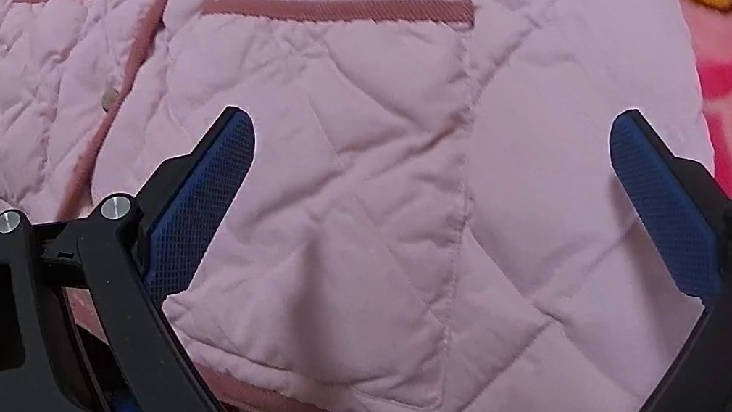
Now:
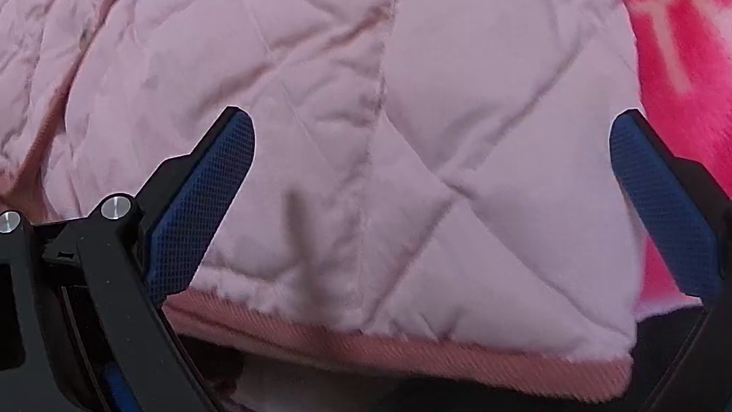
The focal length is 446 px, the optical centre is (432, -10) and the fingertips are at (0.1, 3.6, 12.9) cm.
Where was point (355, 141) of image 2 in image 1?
[440, 261]
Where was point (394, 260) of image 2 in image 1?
[482, 375]
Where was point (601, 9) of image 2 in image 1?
[686, 126]
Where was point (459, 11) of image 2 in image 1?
[549, 126]
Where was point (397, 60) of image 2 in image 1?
[482, 175]
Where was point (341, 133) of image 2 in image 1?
[427, 255]
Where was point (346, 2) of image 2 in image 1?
[423, 107]
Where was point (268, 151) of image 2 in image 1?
[348, 273]
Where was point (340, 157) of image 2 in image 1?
[426, 278]
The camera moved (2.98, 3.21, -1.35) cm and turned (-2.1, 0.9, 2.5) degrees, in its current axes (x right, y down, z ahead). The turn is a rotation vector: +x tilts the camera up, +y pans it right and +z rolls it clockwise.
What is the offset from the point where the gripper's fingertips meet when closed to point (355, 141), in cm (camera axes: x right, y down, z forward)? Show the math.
Match in image 1: (440, 261)
Lens distortion: too large to triangulate
Estimated depth ≈ 13.7 cm
Right of the camera ≈ -2.5 cm
Down from the camera ≈ 4.9 cm
From the fingertips = (right, down, depth) − fingertips = (-2.5, 4.9, 13.7) − (0.1, 3.6, 12.9) = (-2.6, 1.3, 0.8) cm
Between the fingers? maybe
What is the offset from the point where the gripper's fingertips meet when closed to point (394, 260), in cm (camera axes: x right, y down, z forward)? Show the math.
Match in image 1: (482, 375)
Lens distortion: too large to triangulate
Estimated depth ≈ 11.2 cm
Right of the camera ≈ -1.1 cm
Down from the camera ≈ 7.9 cm
From the fingertips = (right, down, depth) − fingertips = (-1.1, 7.9, 11.2) − (0.1, 3.6, 12.9) = (-1.2, 4.3, -1.7) cm
Between the fingers? no
